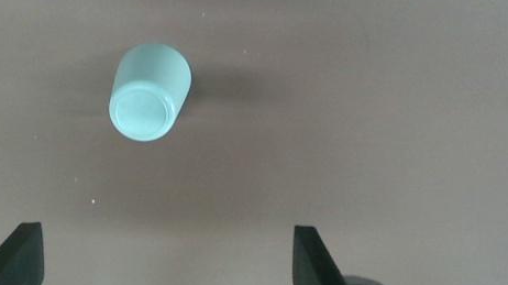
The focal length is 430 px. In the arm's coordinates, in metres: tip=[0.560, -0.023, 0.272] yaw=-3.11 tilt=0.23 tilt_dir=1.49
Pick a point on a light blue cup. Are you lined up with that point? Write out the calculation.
Light blue cup: pixel (152, 78)
Where the gripper would land: (193, 48)
Gap right in the picture ≈ -0.032 m
Gap up in the picture ≈ -0.007 m
Picture right, in the arm's axes = (cos(yaw), sin(yaw)) = (cos(-3.11), sin(-3.11)) = (-1.000, -0.032)
Picture up, in the arm's axes = (-sin(yaw), cos(yaw)) = (0.032, -1.000)
Move = gap right * picture right + gap up * picture up = -0.032 * (-1.000, -0.032) + (-0.007) * (0.032, -1.000) = (0.032, 0.008) m
Target = tip + move = (0.560, -0.023) + (0.032, 0.008) = (0.592, -0.015) m
Length of the move = sqrt(0.032^2 + 0.008^2) = 0.033 m
Lined up (within 0.02 m)? 0.033 >= 0.02, so no
